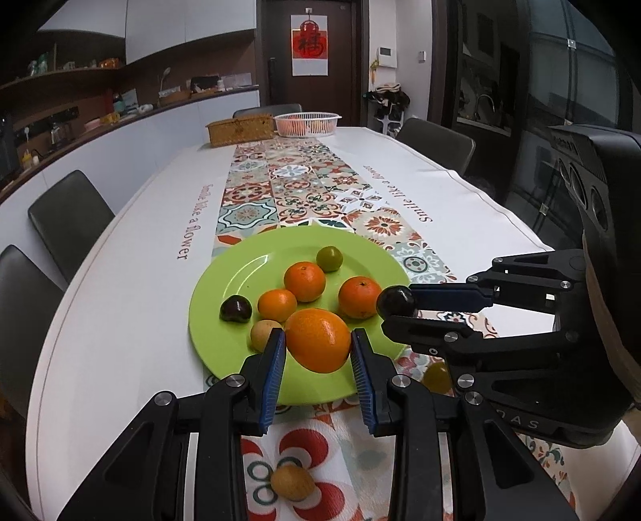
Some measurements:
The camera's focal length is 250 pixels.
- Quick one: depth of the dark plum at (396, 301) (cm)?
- 13.9 cm
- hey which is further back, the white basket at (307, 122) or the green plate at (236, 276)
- The white basket
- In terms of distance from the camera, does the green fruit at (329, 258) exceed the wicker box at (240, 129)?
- No
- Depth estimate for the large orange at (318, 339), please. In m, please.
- 0.110 m
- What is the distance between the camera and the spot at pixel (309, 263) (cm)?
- 23.2 cm
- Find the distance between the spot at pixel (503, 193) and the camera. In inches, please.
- 44.0 in
